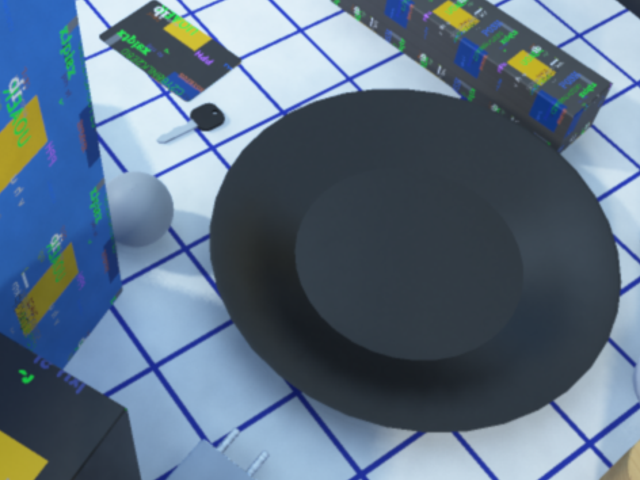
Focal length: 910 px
| depth at the card at <170, 50> (millimetres) | 615 |
| point <206, 473> range from camera (millimetres) | 437 |
| distance the card at <170, 50> to the key at <198, 120> (millimetres) | 67 |
| closer: point <496, 133> or the plug at <209, 479> | plug at <209, 479> |
| Euclidean distance point <351, 213> to the plug at <209, 479> (millimetres) | 187 |
| distance point <206, 473> to point <327, 179> (millimetres) | 202 |
| point <351, 213> distance to camera (millimetres) | 548 |
